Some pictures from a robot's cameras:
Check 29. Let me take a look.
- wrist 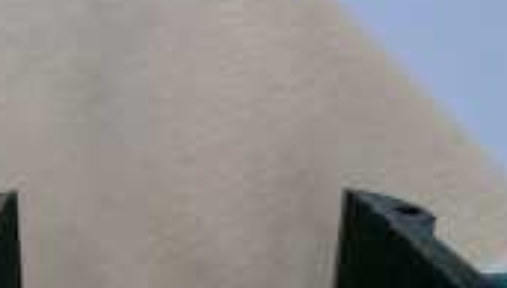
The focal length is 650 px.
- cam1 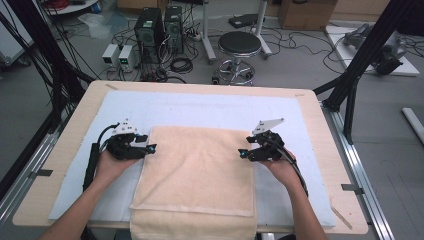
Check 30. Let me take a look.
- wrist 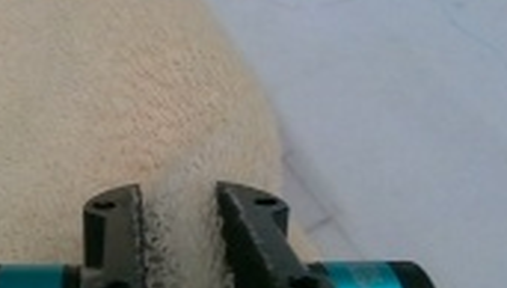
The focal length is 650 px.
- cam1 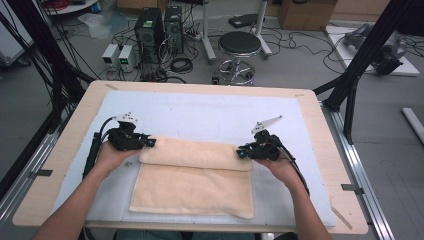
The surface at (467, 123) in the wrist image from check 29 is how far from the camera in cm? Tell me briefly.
It's about 19.5 cm away.
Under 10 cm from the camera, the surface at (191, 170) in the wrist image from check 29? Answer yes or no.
No
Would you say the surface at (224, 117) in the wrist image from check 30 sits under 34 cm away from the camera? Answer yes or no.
Yes
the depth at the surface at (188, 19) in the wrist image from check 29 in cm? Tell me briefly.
Estimated at 19.7 cm.
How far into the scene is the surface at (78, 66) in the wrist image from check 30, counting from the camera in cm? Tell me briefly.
The camera is 16.6 cm from the surface at (78, 66) in the wrist image from check 30.
